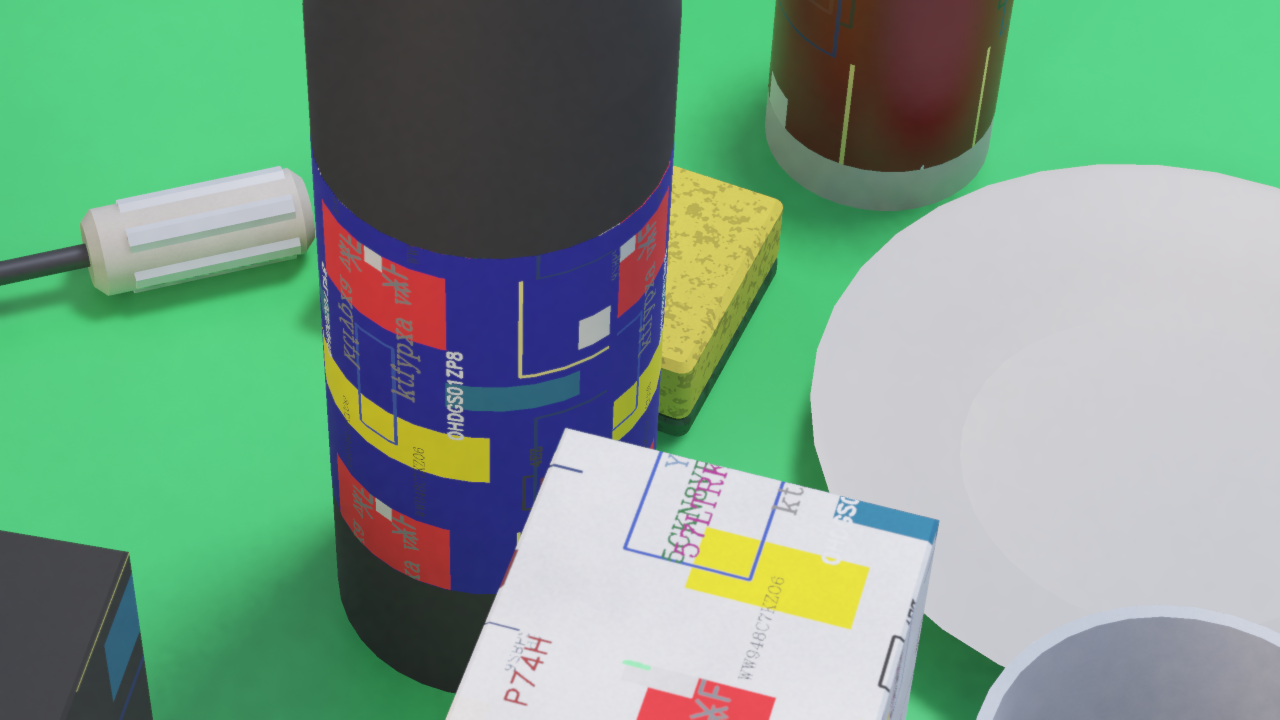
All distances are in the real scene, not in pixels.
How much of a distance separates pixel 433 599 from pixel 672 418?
0.103 meters

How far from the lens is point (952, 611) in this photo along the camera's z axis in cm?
72.3

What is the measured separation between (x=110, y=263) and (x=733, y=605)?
12.83 inches

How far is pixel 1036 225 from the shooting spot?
2.671 ft

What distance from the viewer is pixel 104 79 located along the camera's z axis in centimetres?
86.4

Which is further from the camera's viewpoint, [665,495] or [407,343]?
[407,343]

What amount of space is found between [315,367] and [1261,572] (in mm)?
246

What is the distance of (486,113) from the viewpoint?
587mm

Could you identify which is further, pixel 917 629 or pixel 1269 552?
pixel 1269 552

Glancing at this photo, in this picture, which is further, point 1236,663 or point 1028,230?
point 1028,230

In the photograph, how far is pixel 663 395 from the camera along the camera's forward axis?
77.2 centimetres

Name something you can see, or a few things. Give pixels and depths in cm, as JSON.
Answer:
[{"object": "screwdriver", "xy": [183, 234], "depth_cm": 79.4}]

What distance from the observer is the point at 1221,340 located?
0.806 meters

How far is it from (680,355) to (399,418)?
0.123 m

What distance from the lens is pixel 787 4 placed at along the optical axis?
0.811 metres

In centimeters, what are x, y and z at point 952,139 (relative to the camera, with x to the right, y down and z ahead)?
(8.4, -5.9, 82.6)

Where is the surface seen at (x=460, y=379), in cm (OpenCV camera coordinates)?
(-3.8, 0.4, 64.3)

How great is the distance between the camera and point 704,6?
2.932ft
